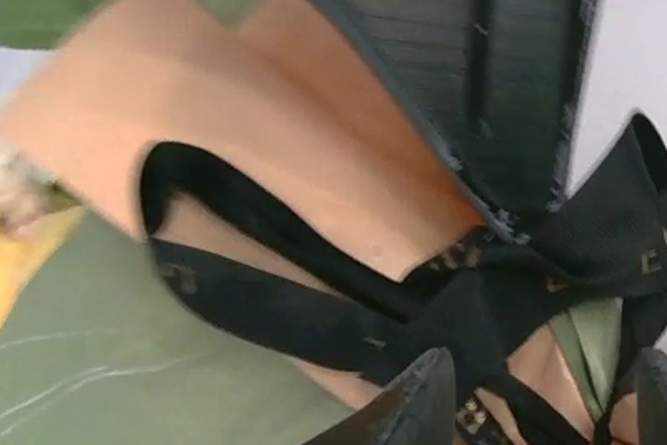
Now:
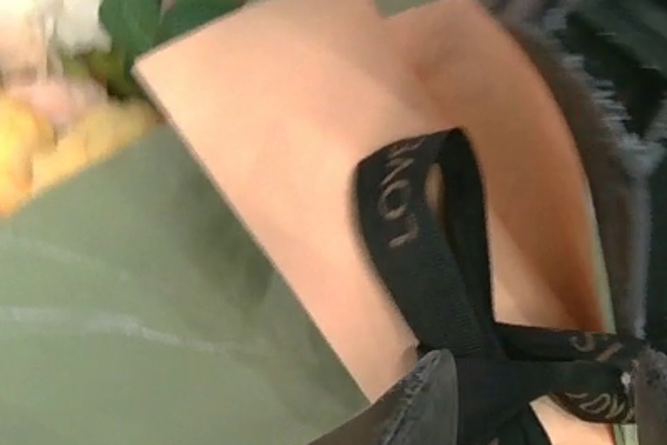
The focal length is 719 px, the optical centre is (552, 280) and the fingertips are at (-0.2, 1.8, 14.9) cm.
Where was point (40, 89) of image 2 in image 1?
[30, 223]
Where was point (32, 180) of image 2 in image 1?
[18, 289]
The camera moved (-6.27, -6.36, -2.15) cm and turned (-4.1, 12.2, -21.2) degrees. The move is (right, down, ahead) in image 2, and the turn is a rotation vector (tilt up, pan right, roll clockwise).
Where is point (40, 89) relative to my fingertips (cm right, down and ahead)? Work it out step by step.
Same point in image 1: (30, 223)
Lens distortion: small
With the camera's turn undone = (30, 223) rotated by (4.1, -12.2, 21.2) degrees = (-177, -106)
Disparity in x = -177 - 40 = -217 px
Pixels from centre = -177 - 552 = -729 px
Depth = (focal length · move right - pixels from centre · move ahead) / disparity = (719 · (-6.27) - (-729) · (-2.15)) / (-217) = (-4508.13 - 1567.35) / (-217) = -6075.48 / (-217) = 28.0 cm
Right of the camera ≈ -20.2 cm
Down from the camera ≈ -7.5 cm
Offset = (right, down, depth) - fingertips = (-20.2, -7.5, 28.0) - (-0.2, 1.8, 14.9) = (-20.0, -9.3, 13.1) cm
Is that point where the fingertips would close? no
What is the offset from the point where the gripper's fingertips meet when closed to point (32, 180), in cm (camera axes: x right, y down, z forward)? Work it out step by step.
Same point in image 1: (18, 289)
Lens distortion: small
With the camera's turn undone = (18, 289) rotated by (4.1, -12.2, 21.2) degrees = (-221, -36)
Disparity in x = -221 - 32 = -253 px
Pixels from centre = -221 - 552 = -773 px
Depth = (focal length · move right - pixels from centre · move ahead) / disparity = (719 · (-6.27) - (-773) · (-2.15)) / (-253) = (-4508.13 - 1661.95) / (-253) = -6170.08 / (-253) = 24.4 cm
Right of the camera ≈ -17.9 cm
Down from the camera ≈ -3.4 cm
Offset = (right, down, depth) - fingertips = (-17.9, -3.4, 24.4) - (-0.2, 1.8, 14.9) = (-17.7, -5.2, 9.5) cm
Is that point where the fingertips would close? no
